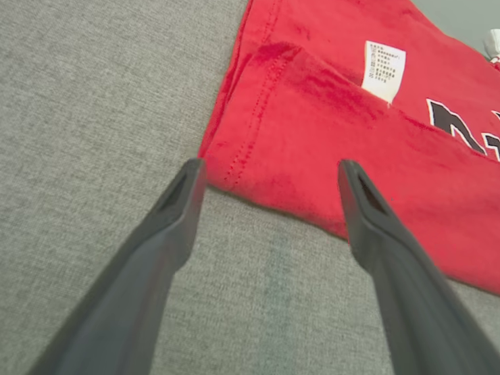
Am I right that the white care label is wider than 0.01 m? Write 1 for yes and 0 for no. 1
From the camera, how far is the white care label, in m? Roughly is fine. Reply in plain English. Close to 0.19 m.
